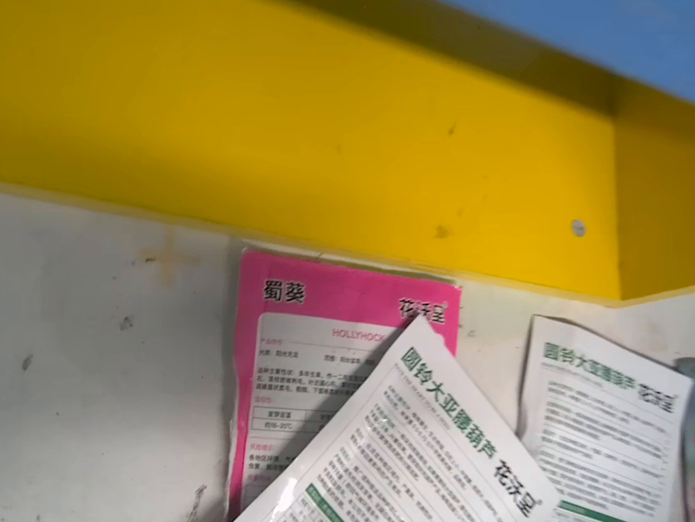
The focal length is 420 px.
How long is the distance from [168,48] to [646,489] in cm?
31.9

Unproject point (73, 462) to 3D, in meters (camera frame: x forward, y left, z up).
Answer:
(0.147, 0.101, -0.070)

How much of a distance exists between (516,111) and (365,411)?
173 mm

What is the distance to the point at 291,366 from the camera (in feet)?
0.581

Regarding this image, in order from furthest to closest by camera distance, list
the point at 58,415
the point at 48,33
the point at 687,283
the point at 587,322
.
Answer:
1. the point at 587,322
2. the point at 687,283
3. the point at 48,33
4. the point at 58,415

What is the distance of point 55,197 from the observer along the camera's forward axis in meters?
0.163

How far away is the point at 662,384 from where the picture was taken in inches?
9.52

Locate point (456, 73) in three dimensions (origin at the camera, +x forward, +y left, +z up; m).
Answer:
(0.233, -0.057, 0.090)

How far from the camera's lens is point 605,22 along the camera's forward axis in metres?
0.074

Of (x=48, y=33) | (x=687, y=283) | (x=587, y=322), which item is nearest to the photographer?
(x=48, y=33)

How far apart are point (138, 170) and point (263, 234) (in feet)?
0.175

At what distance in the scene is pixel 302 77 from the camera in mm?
204

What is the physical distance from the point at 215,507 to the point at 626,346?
23.7cm

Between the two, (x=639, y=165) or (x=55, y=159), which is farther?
(x=639, y=165)

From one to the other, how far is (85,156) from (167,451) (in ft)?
0.365

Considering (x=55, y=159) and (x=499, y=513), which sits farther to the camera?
(x=499, y=513)

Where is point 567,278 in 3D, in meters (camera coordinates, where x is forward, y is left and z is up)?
(0.228, -0.119, -0.011)

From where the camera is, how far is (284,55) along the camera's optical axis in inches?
8.00

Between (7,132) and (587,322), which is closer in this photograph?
(7,132)

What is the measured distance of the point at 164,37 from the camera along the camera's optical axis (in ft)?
0.614

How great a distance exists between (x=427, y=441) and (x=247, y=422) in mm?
84

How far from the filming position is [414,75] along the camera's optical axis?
22.4 cm

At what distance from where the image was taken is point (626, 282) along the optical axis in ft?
0.770
